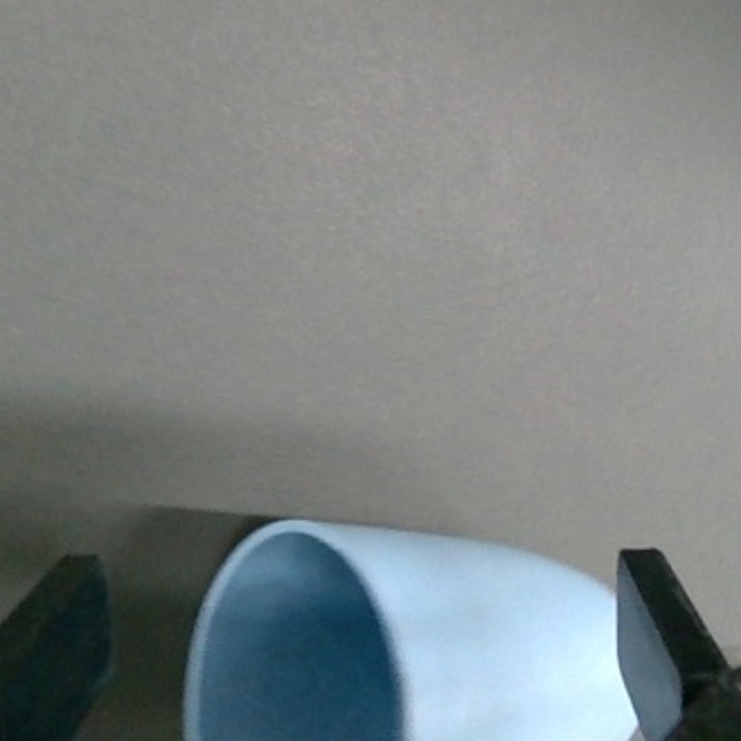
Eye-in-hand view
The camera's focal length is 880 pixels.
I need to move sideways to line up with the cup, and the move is 3 centimetres to the right.
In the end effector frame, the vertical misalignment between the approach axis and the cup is 3 centimetres down.
